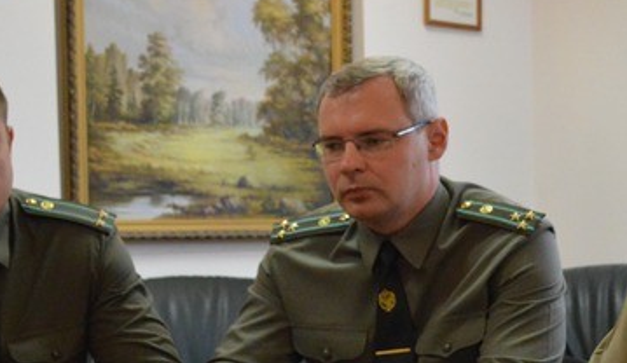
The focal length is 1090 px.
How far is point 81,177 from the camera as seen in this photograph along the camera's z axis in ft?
12.4

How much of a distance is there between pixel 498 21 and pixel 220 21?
1.28 m

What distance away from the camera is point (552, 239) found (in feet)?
8.10

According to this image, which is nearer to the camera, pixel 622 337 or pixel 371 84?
pixel 622 337

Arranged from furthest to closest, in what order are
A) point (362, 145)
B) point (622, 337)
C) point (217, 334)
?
point (217, 334) > point (362, 145) > point (622, 337)

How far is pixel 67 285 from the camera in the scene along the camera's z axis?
2.62 metres

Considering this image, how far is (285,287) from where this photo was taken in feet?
8.37

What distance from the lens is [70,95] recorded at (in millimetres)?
3764

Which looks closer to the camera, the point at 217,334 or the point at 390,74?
the point at 390,74

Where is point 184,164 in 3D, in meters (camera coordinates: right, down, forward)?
(-0.46, -0.06, 4.00)

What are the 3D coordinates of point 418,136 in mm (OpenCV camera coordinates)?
(238, -101, 2491)

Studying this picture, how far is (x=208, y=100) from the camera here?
405 centimetres

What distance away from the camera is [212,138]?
13.3 feet

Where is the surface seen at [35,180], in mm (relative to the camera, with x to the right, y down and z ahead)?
(-892, 2, 3682)

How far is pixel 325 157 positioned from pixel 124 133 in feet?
5.01

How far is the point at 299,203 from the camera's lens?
4208 millimetres

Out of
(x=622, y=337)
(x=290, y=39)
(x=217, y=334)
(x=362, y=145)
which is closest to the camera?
(x=622, y=337)

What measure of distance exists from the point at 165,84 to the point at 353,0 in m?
0.86

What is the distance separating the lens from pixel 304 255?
101 inches

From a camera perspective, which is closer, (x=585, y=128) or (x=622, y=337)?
(x=622, y=337)

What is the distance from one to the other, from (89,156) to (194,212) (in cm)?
42

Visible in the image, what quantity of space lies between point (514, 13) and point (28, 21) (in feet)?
6.84

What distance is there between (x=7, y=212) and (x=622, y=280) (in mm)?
2018
